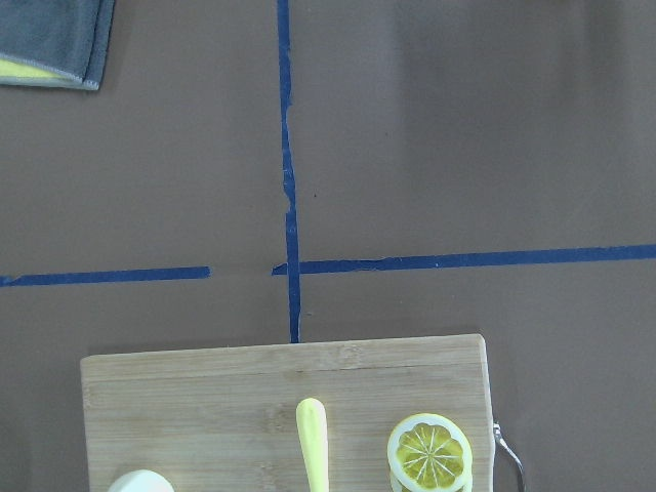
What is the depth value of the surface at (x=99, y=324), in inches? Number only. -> 16.4
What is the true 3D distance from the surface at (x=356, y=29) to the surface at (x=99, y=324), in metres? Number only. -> 0.332
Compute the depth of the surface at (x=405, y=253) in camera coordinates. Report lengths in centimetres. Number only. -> 36.8
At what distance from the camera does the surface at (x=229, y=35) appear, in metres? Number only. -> 0.396
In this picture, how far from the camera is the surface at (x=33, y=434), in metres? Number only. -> 0.429
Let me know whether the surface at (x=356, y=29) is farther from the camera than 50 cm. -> no
